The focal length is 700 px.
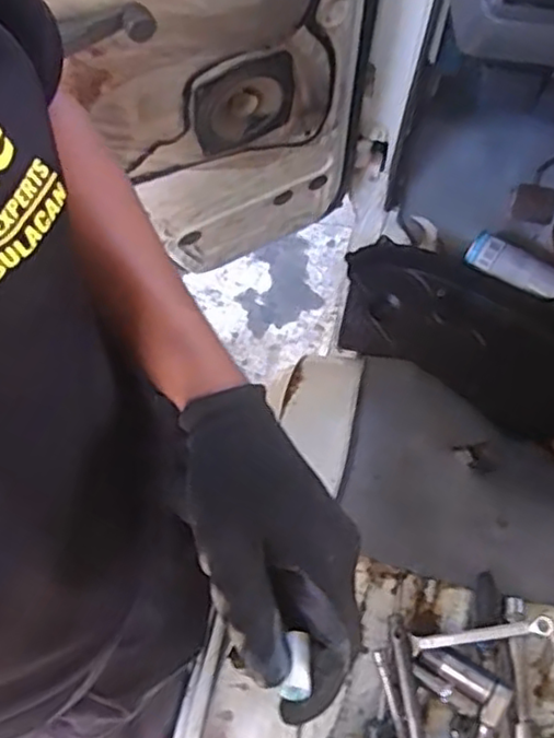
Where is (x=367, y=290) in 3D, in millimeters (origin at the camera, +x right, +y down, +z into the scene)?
(144, -124, 1132)

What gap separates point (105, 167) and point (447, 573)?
1.797 feet

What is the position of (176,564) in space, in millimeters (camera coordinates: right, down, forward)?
(-78, 152, 536)

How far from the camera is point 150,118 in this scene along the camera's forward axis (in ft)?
2.664

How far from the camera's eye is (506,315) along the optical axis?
107.5 centimetres

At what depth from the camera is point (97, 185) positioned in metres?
0.419

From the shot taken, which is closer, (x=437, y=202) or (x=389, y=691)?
(x=389, y=691)

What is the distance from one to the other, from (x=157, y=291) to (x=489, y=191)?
0.845m

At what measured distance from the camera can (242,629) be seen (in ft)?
1.076

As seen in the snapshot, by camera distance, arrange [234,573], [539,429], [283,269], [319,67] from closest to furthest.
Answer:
[234,573] → [319,67] → [539,429] → [283,269]

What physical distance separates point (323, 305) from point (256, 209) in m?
0.574

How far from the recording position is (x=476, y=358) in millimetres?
1076

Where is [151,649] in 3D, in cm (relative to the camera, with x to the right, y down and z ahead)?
(-9.7, 21.7, 52.6)

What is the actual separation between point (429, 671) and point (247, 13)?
2.280 feet

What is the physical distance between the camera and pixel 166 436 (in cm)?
49.9

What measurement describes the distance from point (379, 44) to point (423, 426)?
496 mm

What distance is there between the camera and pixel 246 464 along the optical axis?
35.9cm

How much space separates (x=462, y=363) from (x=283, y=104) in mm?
461

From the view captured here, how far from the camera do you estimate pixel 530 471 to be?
0.902 meters

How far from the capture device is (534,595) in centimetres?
73.5

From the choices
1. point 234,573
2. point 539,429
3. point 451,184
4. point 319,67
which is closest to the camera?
point 234,573

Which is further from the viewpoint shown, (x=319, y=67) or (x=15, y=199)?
(x=319, y=67)

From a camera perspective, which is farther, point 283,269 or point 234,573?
point 283,269
